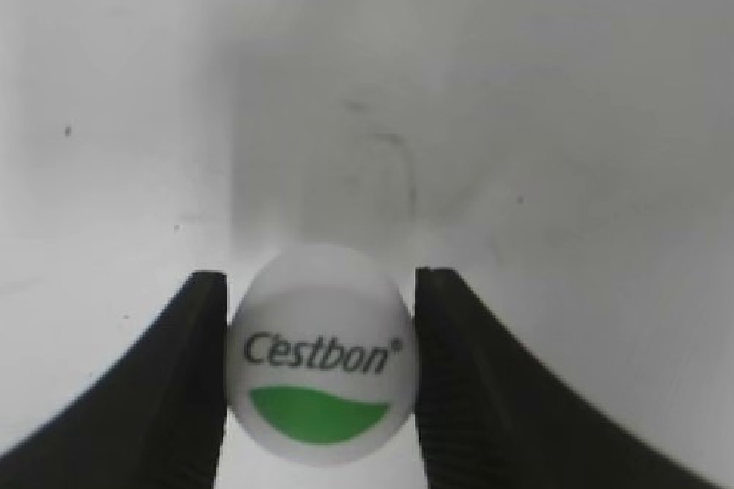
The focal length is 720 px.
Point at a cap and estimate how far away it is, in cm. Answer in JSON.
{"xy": [324, 373], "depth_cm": 11.0}
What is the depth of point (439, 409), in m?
0.102
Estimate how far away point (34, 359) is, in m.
0.144
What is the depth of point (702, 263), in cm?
12.9
